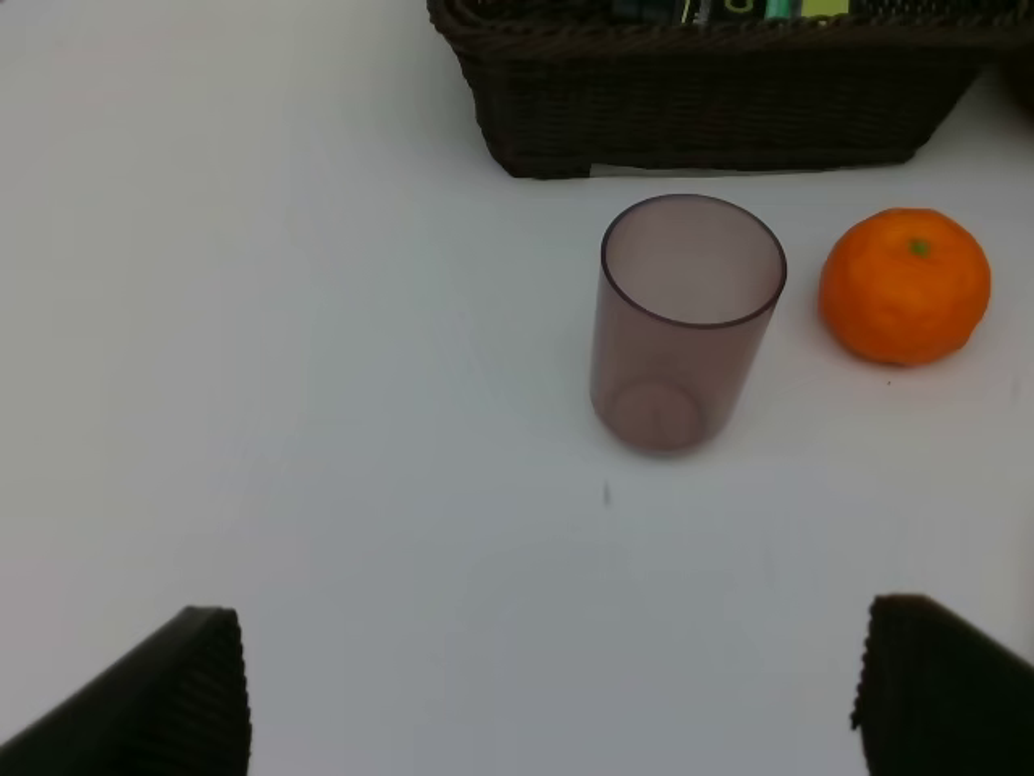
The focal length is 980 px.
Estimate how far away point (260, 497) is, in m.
0.420
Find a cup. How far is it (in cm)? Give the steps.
Pixel: (695, 270)
Endpoints: (678, 452), (699, 196)
Size in the image = sqrt((699 - 678)**2 + (452 - 196)**2) = 257 px
Actual size ~ 10.9 cm
Depth = focal length * actual size / size in the image = 980 * 10.9 / 257 = 41.6 cm
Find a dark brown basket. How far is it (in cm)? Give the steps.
Pixel: (579, 89)
Endpoints: (472, 88), (965, 88)
Size in the image = 965 - 472 = 493 px
Actual size ~ 23.8 cm
Depth = focal length * actual size / size in the image = 980 * 23.8 / 493 = 47.3 cm
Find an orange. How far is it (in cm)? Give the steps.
Pixel: (907, 278)
Endpoints: (904, 209), (904, 364)
Size in the image = 364 - 209 = 155 px
Actual size ~ 7.2 cm
Depth = focal length * actual size / size in the image = 980 * 7.2 / 155 = 45.5 cm
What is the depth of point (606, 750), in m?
0.360
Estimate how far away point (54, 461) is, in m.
0.431
